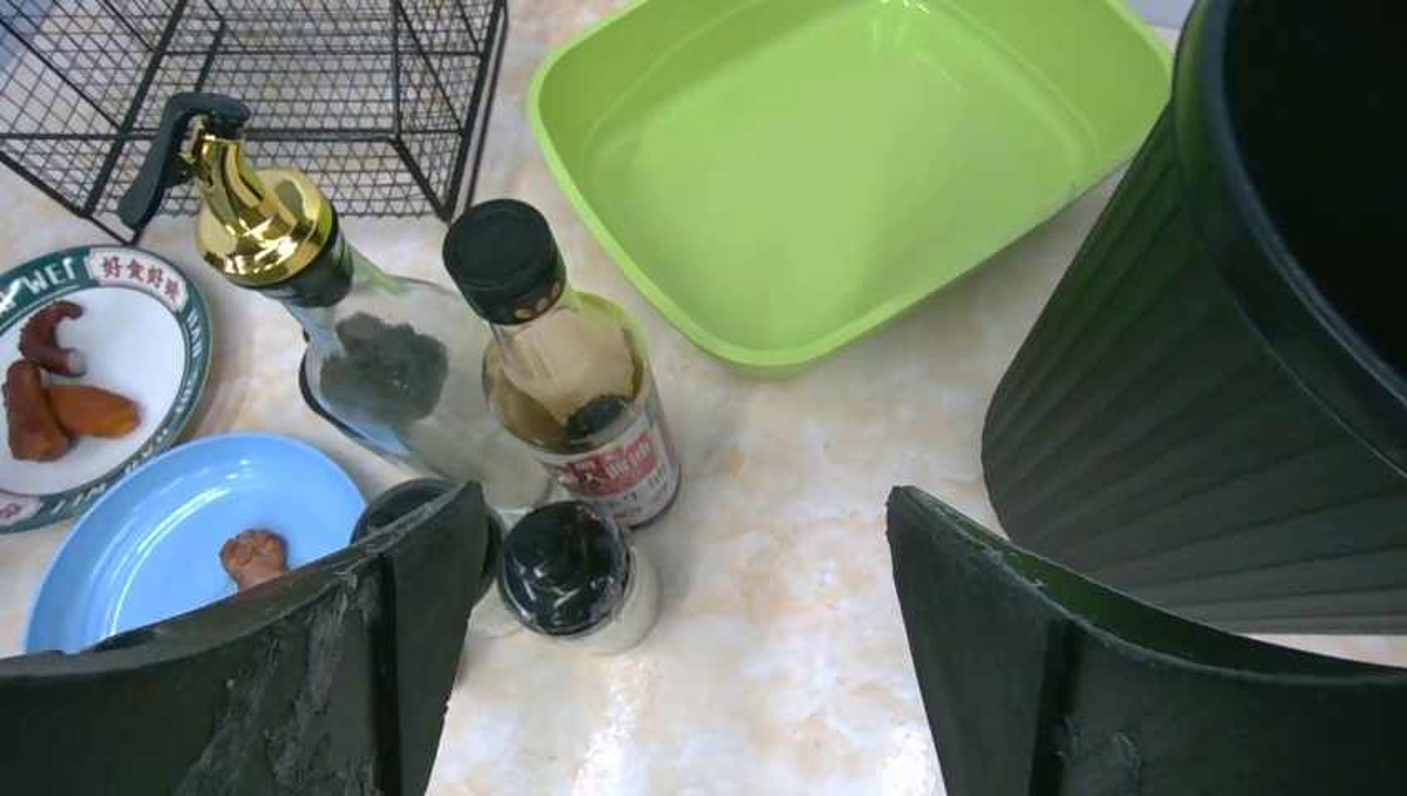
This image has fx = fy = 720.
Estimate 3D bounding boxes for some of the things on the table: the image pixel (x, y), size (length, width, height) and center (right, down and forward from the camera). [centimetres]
1. glass bottle with black cap: [566, 370]; [5.9, 4.9, 24.9]; [-4.6, 1.4, 31.1] cm

